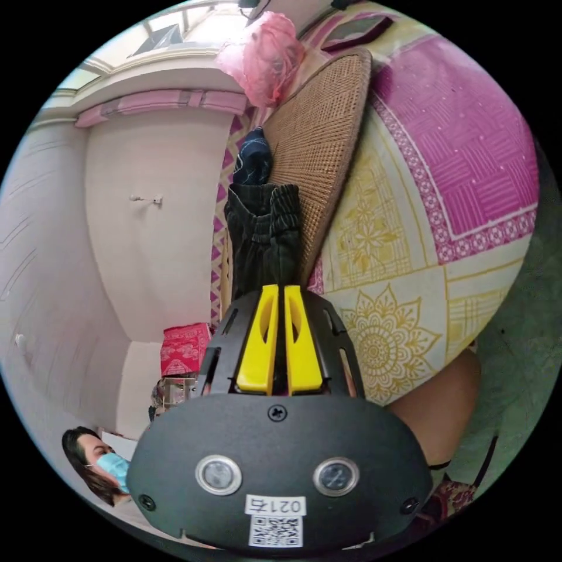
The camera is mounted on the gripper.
Input: From the camera's point of view, is the surface at (188, 351) more than 20 ft away? Reply YES or NO.
Output: NO
Input: From the camera's point of view, is the surface at (226, 153) more than 3 ft away? Reply YES or NO.
Output: YES
Input: From the camera's point of view, is the surface at (149, 267) more than 3.9 ft away? Reply YES or NO.
Output: YES
Input: From the camera's point of view, is the surface at (169, 390) more than 6.3 ft away? Reply YES or NO.
Output: YES
Input: From the camera's point of view, is the surface at (196, 257) more than 10 ft away? Reply YES or NO.
Output: NO
Input: From the camera's point of view, is the surface at (144, 366) more than 6 ft away? Reply YES or NO.
Output: YES
